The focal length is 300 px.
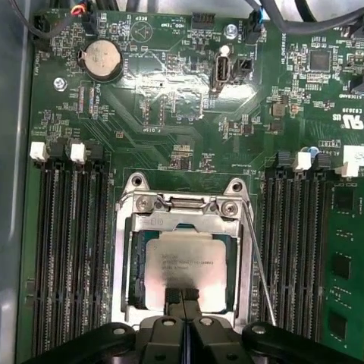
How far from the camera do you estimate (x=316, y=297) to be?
168mm

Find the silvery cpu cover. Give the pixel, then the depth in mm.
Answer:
(185, 264), 160 mm

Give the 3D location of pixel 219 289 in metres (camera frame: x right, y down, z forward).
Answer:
(0.020, 0.057, 0.160)

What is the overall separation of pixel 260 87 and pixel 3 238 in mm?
160

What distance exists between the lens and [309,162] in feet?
0.508

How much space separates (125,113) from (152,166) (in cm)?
3.4

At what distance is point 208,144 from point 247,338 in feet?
0.327

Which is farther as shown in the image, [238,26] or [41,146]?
[238,26]

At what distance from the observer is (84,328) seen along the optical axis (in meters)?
0.161

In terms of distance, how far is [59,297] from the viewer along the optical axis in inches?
6.33

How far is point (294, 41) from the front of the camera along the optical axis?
175 mm

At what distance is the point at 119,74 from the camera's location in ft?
0.552

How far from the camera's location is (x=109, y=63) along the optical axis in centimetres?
16.2

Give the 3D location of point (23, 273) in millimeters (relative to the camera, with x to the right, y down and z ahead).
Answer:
(-88, 51, 160)

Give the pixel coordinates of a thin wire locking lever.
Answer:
(258, 261)

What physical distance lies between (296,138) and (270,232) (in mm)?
54

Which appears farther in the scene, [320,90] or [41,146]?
[320,90]

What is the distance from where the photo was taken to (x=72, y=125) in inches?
6.52

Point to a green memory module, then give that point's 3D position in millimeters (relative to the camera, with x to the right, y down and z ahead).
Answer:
(348,258), at (82, 38, 151)
